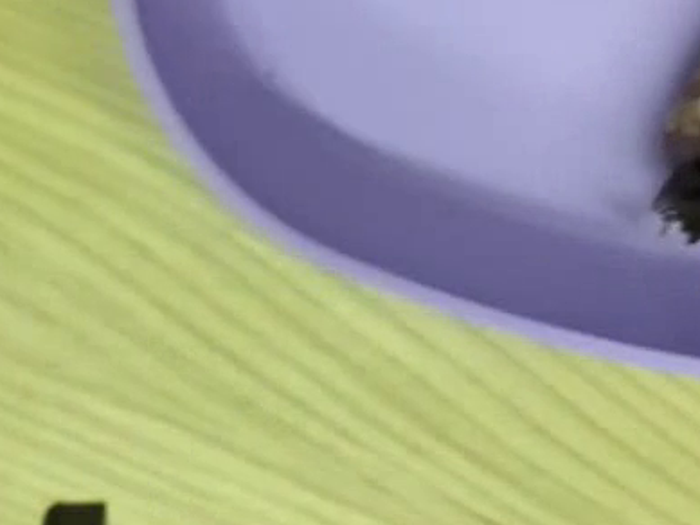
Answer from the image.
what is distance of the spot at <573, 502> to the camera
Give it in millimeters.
Roughly 285 mm

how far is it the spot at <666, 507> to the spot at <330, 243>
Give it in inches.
Roughly 3.8 in

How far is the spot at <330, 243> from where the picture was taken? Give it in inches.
Roughly 9.8 in

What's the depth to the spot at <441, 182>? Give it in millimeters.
Roughly 263 mm

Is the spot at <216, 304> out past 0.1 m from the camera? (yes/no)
Yes

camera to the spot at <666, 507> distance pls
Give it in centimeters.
Roughly 28.4 cm

